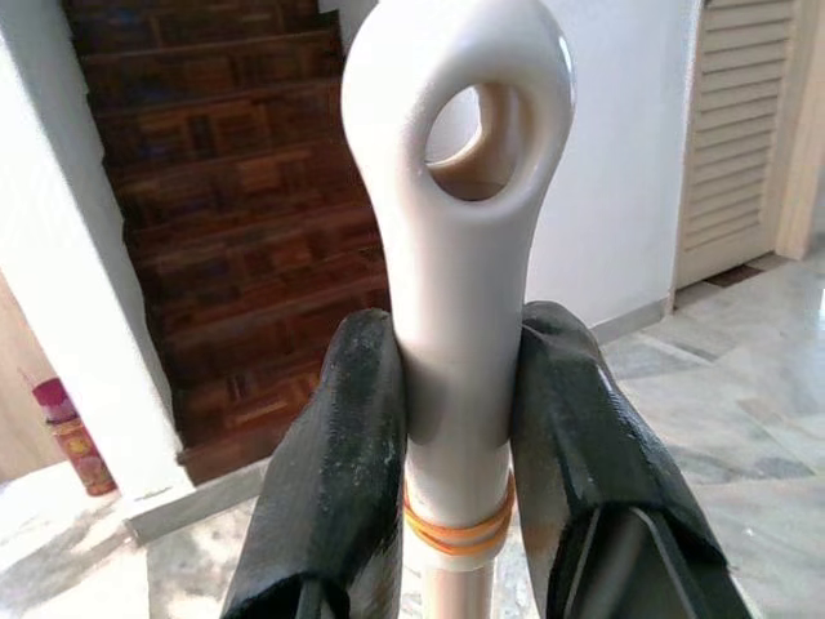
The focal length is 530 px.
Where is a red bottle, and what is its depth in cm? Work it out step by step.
Location: (76, 440)
Edges: (43, 382), (102, 494)
Span in pixels = √((102 − 43)² + (494 − 382)²) = 127 px
Actual span ≈ 27.6 cm
Depth = focal length × actual span ÷ span in pixels = 530 × 27.6 ÷ 127 = 115.2 cm
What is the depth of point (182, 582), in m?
0.941
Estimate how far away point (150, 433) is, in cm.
92.9
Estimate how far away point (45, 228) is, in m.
0.775
